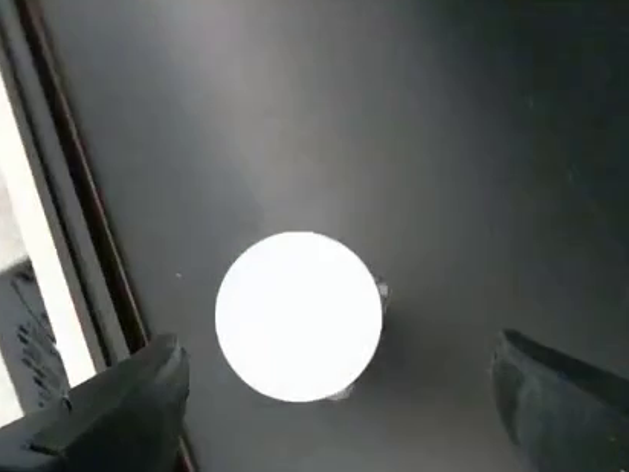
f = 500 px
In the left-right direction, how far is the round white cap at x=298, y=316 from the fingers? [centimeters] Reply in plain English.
The lateral move that lines the hand up with the round white cap at x=298, y=316 is 0.9 centimetres left.

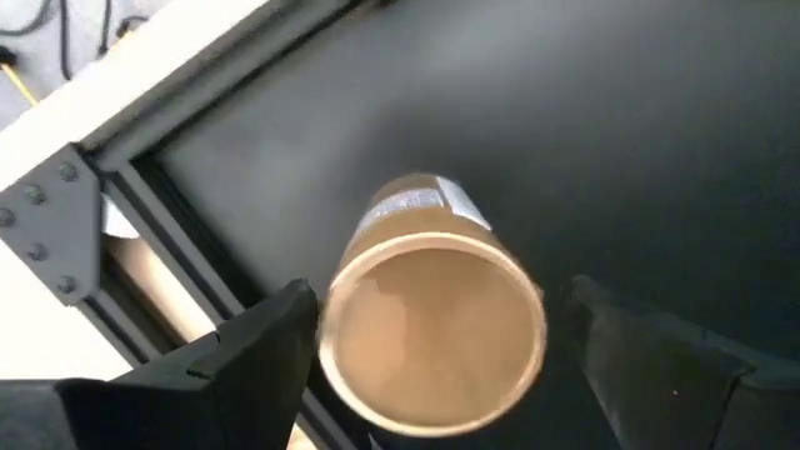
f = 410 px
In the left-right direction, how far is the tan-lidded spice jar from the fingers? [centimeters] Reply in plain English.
The lateral move that lines the hand up with the tan-lidded spice jar is 0.2 centimetres left.

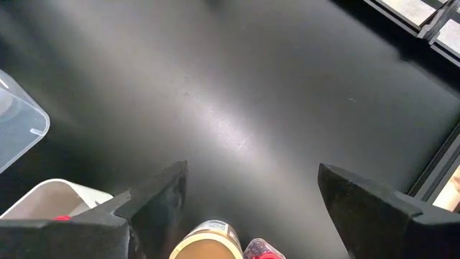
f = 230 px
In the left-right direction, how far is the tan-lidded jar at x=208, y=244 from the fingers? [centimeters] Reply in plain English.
The lateral move that lines the hand up with the tan-lidded jar at x=208, y=244 is 3.0 centimetres left.

